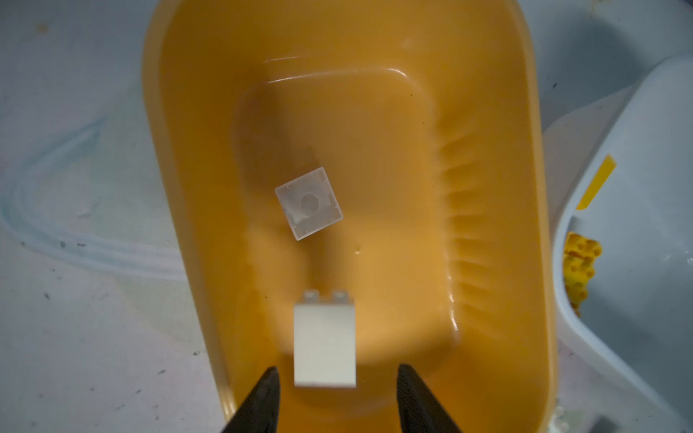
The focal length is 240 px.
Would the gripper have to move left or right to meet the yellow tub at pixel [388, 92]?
Right
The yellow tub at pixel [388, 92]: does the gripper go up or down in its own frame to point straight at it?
Up
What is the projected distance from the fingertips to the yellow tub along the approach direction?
4.8 inches
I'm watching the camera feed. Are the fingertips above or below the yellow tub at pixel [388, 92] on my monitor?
Below
